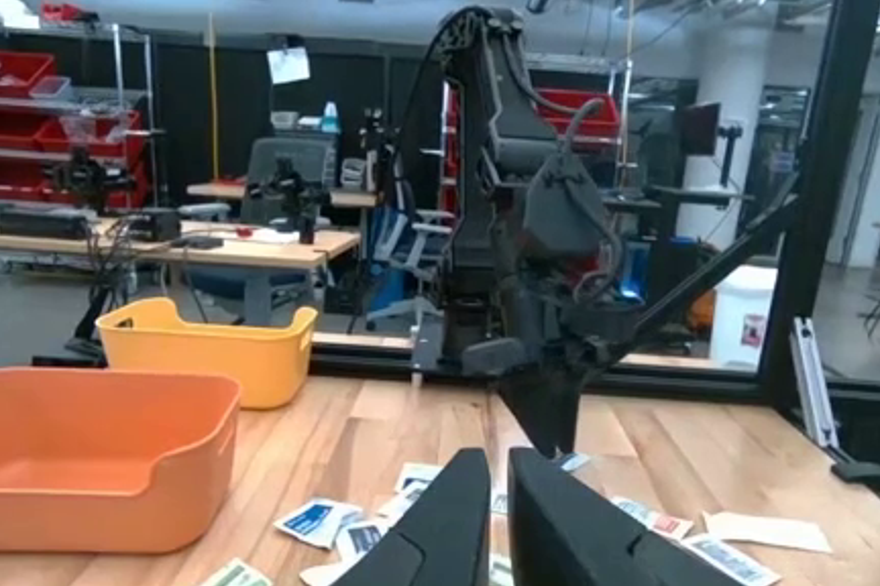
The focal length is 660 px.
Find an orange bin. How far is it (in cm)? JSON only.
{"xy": [43, 460], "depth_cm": 50.9}
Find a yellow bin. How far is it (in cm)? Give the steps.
Pixel: (157, 342)
Opposite edges: (105, 346), (308, 360)
Apparent size = sqrt((308 - 105)^2 + (360 - 346)^2) = 203 px
Actual size ≈ 19.2 cm
Distance from the camera = focal length * actual size / apparent size = 660 * 19.2 / 203 = 62.4 cm
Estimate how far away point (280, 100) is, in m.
4.604
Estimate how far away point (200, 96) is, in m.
4.533
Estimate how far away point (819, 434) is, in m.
0.670
